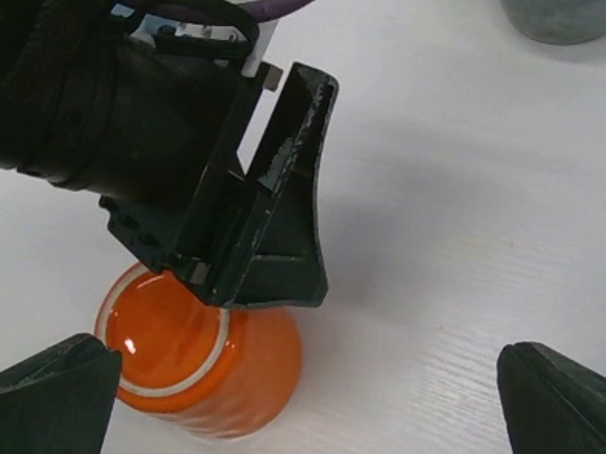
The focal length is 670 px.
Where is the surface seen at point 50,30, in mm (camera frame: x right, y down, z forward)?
(-69, -54, 186)

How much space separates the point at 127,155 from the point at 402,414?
0.207 m

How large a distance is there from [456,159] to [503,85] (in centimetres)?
5.6

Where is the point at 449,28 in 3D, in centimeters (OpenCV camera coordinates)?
(9.5, -12.8, 43.9)

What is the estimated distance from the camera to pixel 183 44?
0.235m

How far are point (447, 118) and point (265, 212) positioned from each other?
0.198 meters

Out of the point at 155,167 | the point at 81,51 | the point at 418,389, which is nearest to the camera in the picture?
the point at 81,51

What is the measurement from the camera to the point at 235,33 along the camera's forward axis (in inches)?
9.65

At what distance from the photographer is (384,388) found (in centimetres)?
36.0

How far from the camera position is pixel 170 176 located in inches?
9.61

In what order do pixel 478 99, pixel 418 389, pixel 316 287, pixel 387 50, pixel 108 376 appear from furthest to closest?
pixel 387 50 > pixel 478 99 > pixel 418 389 > pixel 316 287 > pixel 108 376

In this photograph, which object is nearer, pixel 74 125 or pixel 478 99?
pixel 74 125

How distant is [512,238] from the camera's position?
37.2 cm

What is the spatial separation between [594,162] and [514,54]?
8.8cm

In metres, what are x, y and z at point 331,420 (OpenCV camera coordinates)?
(0.016, 0.107, 0.361)

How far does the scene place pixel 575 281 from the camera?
35.2 cm

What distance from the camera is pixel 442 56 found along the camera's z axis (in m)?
0.432

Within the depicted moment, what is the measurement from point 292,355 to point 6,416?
0.906ft

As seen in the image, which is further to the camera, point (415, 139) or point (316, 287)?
point (415, 139)

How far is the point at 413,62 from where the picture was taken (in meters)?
0.436

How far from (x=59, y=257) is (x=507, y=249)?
294 millimetres

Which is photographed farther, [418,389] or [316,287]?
[418,389]

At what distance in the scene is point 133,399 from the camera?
310 millimetres
